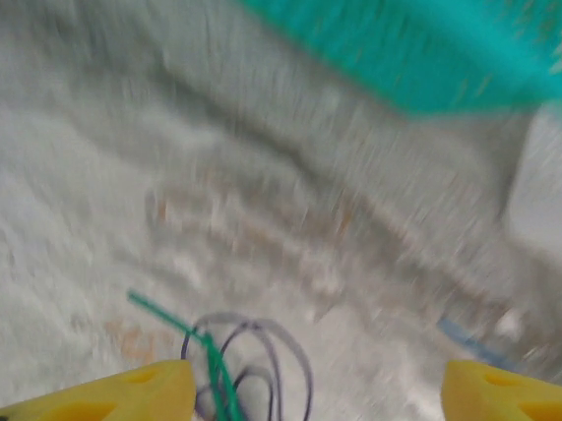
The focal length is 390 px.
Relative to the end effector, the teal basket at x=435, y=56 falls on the right.
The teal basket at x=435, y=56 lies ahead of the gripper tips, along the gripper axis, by 0.093 meters.
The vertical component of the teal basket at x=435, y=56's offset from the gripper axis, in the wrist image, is 0.071 meters up.
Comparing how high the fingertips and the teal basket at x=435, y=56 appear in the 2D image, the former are lower.
